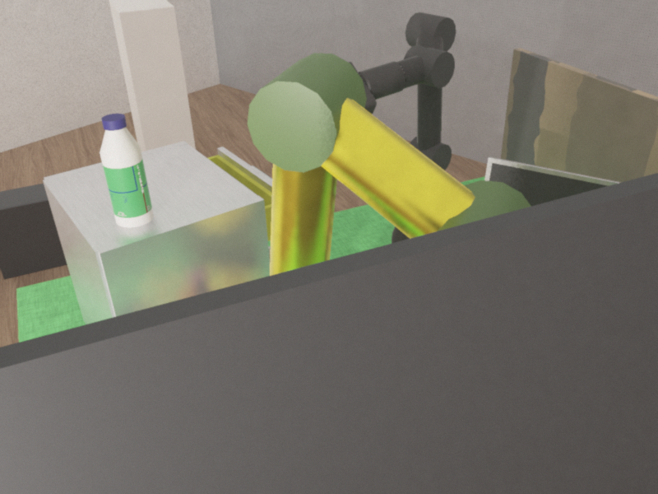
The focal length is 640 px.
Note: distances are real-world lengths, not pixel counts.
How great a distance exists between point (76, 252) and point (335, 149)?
1.619 feet

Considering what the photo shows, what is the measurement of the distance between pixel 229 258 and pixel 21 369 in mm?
616

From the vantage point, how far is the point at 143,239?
2.874 ft

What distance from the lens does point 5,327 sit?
2487mm

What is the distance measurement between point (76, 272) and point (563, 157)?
3.470 ft

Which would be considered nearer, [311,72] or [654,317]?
[654,317]

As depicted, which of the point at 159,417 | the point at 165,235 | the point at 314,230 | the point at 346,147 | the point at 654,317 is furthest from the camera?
the point at 165,235

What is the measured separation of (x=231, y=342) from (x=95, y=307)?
2.211 feet

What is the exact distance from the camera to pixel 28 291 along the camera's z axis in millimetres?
1287

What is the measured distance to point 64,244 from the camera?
1081 millimetres

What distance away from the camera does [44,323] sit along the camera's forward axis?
119.6 centimetres

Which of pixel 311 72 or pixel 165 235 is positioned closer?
pixel 311 72

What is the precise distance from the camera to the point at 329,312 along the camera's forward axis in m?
0.435

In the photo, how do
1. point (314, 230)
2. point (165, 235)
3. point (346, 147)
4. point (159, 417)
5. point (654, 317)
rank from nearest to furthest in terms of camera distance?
point (159, 417) → point (654, 317) → point (346, 147) → point (314, 230) → point (165, 235)

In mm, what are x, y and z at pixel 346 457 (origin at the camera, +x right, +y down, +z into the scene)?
(14, 169, 516)

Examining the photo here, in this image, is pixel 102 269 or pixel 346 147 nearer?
pixel 346 147

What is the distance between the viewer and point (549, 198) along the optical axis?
1.201 meters

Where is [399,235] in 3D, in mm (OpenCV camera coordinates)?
(125, -20, 1139)

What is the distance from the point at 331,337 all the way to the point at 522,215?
172 mm

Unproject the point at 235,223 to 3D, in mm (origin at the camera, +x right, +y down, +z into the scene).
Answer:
(-138, -35, 953)

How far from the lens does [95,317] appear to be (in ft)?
3.442

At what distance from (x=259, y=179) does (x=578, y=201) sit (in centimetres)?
66.2

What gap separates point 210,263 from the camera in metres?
0.958
